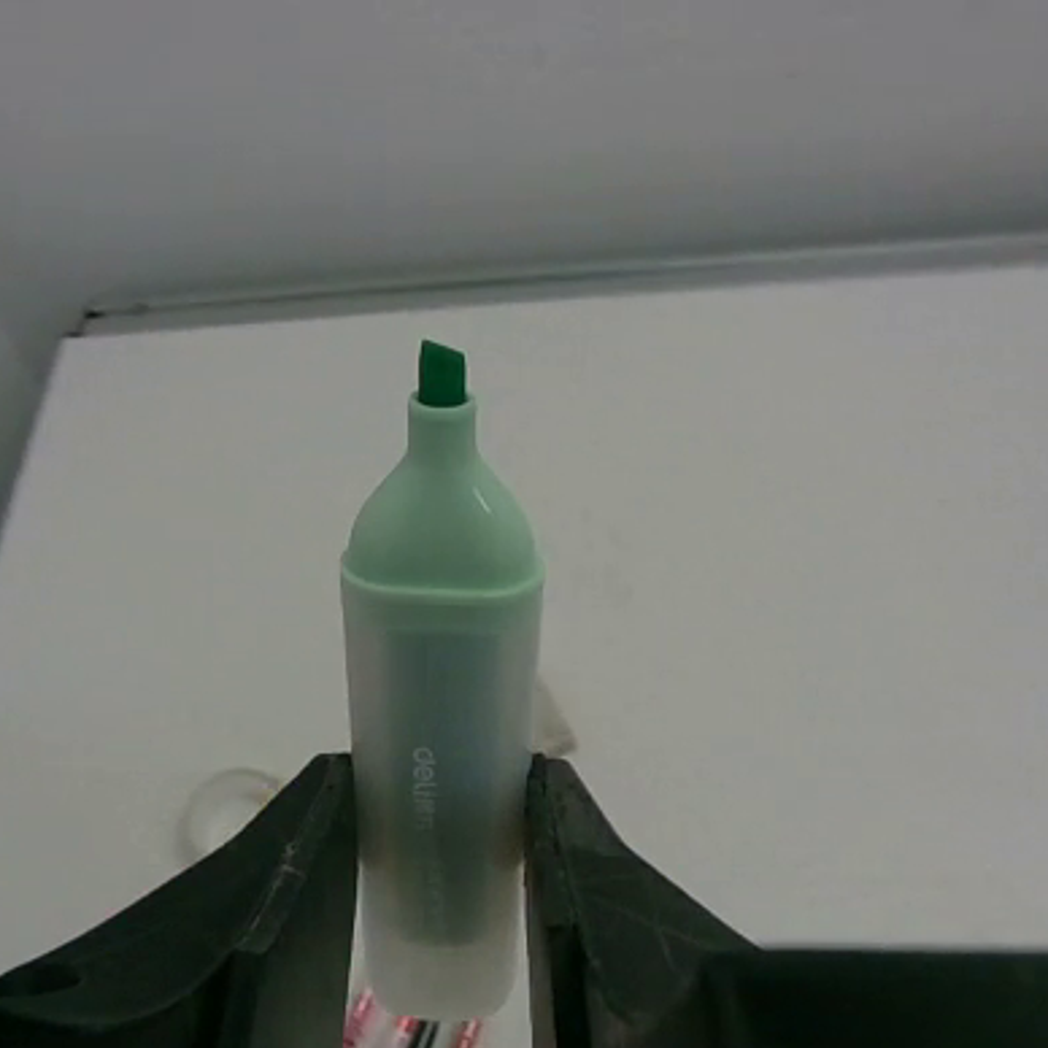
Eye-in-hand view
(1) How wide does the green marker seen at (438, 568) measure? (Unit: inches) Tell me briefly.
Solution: The width of the green marker seen at (438, 568) is 0.9 inches.
